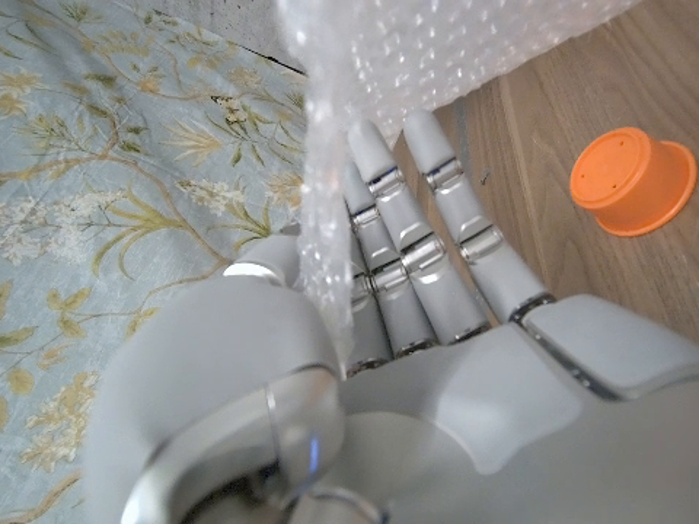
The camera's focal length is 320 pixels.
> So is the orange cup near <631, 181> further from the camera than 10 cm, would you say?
yes
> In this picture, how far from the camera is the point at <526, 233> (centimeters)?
That's 28.4 cm.
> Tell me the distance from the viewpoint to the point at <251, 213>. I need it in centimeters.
I'd estimate 58.2 cm.
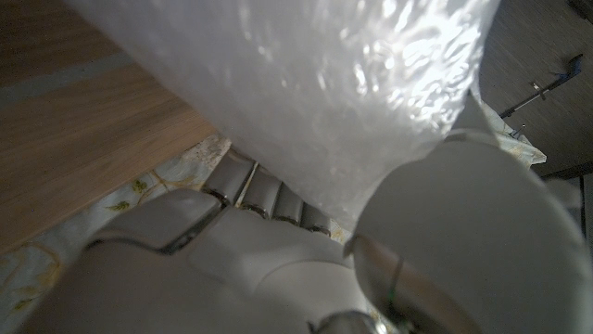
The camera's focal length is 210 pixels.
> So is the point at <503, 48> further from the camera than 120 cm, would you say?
yes
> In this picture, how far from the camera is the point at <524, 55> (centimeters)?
That's 154.8 cm.
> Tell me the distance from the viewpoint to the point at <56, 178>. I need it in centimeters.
I'd estimate 30.9 cm.
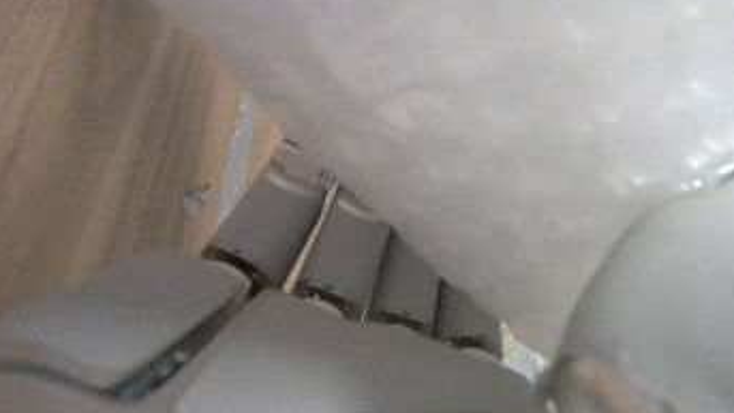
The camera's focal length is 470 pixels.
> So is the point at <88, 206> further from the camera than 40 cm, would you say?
no
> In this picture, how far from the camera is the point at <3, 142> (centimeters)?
That's 20.0 cm.
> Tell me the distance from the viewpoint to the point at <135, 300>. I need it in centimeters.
I'd estimate 7.1 cm.
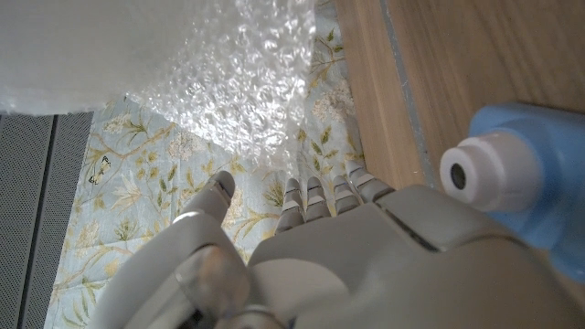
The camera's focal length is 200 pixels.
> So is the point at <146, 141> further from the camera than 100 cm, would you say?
no
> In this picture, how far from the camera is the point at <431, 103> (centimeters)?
That's 19.7 cm.
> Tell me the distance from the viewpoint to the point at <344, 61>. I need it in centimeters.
I'd estimate 56.1 cm.
